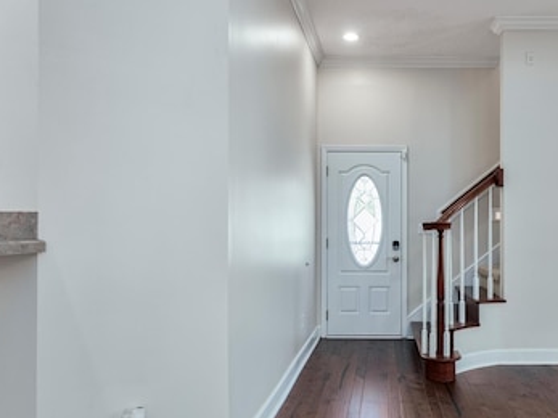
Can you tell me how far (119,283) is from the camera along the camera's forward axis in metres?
1.99

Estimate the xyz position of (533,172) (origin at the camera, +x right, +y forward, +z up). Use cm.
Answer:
(218, 400, 31)

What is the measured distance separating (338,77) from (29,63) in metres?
3.73

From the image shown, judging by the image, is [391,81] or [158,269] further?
[391,81]

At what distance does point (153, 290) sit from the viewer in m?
2.05

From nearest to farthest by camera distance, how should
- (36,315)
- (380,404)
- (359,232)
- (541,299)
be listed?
(36,315)
(380,404)
(541,299)
(359,232)

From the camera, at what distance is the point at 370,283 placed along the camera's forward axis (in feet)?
16.5

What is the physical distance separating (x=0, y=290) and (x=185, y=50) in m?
1.14

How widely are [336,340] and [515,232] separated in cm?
206

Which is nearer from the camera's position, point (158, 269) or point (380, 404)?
point (158, 269)

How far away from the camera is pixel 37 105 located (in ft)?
6.13

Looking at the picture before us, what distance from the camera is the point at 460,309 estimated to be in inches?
155

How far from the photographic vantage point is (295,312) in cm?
379

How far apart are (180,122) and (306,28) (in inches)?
97.3

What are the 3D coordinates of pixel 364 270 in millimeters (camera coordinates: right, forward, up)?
(899, 5048, -646)

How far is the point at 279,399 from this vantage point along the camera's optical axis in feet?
10.2

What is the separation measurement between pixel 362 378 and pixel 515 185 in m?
2.06

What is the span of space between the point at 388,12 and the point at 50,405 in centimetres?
354

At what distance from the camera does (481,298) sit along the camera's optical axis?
4.13 m

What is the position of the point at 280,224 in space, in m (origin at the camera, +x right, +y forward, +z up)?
(0.02, 3.31, -0.11)

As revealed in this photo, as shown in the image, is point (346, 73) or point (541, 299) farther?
point (346, 73)

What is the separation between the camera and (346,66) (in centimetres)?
516

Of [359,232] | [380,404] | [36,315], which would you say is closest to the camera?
[36,315]
